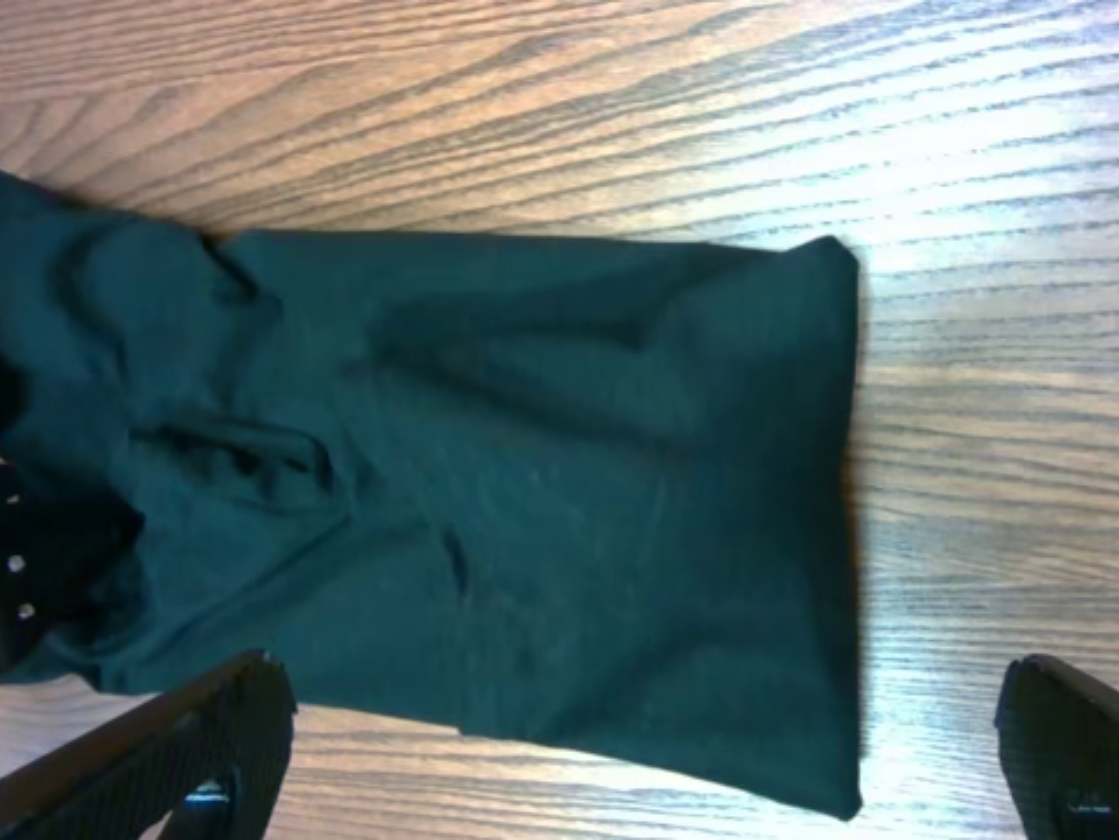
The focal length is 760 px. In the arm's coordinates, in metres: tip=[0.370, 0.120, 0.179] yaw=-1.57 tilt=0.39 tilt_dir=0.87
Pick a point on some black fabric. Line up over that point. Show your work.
Black fabric: at (467, 446)
Where the gripper would land: (801, 427)
Error right in the image ≈ -0.126 m
Error up in the image ≈ -0.014 m
Image right, in the arm's axes = (cos(yaw), sin(yaw)) = (cos(-1.57), sin(-1.57)) = (0.001, -1.000)
Image up, in the arm's axes = (-sin(yaw), cos(yaw)) = (1.000, 0.001)
Move = error right * image right + error up * image up = -0.126 * (0.001, -1.000) + (-0.014) * (1.000, 0.001) = (-0.014, 0.126) m
Goal = tip + move = (0.370, 0.120) + (-0.014, 0.126) = (0.356, 0.246) m
Distance to move = sqrt((-0.014)^2 + 0.126^2) = 0.127 m
Lined up already (within 0.02 m)? 0.127 >= 0.02, so no
